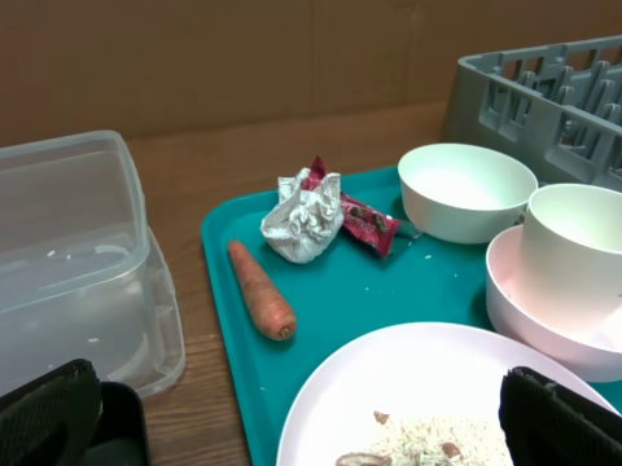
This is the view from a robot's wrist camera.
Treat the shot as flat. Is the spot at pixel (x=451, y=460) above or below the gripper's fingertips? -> In the shot, the spot at pixel (x=451, y=460) is below the gripper's fingertips.
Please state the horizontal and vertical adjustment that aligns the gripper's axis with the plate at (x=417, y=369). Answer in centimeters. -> Move the gripper 7.3cm right and 12.0cm down.
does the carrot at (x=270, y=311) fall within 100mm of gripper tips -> No
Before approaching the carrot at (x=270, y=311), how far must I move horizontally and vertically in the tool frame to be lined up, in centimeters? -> Go 2.2cm left and 10.2cm down.
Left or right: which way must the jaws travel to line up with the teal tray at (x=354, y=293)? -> right
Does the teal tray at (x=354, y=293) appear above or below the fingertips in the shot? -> In the shot, the teal tray at (x=354, y=293) is above the fingertips.
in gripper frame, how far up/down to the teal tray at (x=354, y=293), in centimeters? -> Move 11.6cm down.
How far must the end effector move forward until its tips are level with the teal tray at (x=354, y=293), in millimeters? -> The teal tray at (x=354, y=293) is 208mm ahead.
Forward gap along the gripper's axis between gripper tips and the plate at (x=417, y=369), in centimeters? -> Roughly 12.9cm ahead of the tips.
